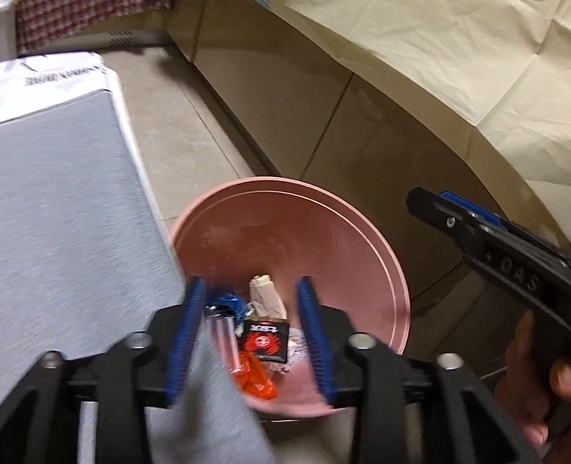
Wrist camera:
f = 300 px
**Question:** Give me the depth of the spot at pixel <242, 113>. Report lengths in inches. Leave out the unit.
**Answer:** 26.6

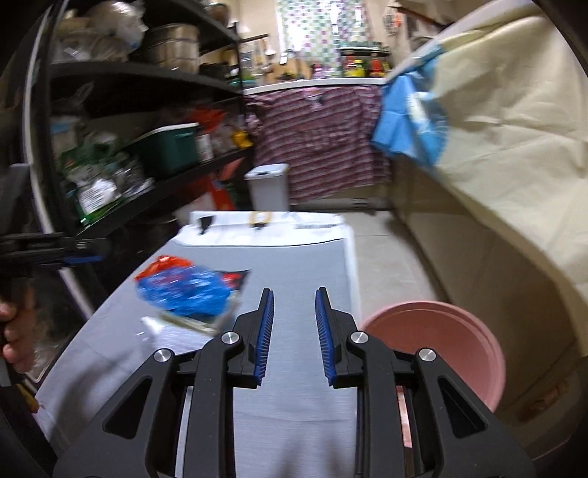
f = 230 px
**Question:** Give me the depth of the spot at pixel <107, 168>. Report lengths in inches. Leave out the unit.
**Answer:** 16.2

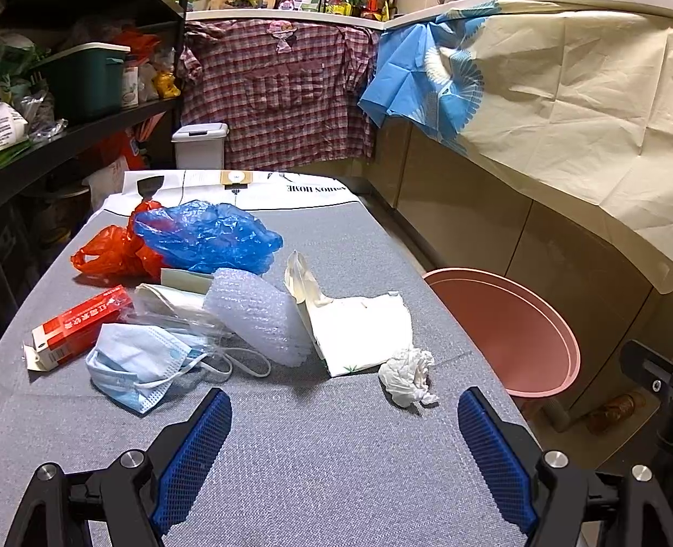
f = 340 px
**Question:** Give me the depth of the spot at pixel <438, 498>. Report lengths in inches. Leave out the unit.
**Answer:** 6.5

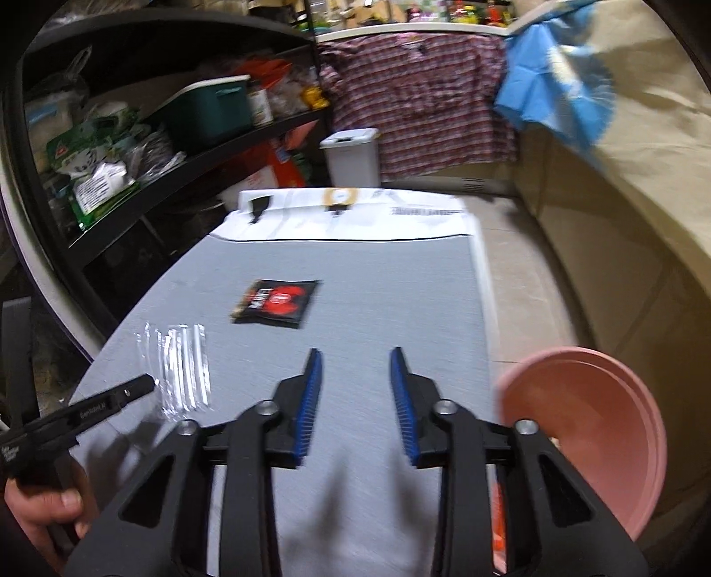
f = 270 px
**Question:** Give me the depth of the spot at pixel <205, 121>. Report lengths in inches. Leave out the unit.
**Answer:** 17.9

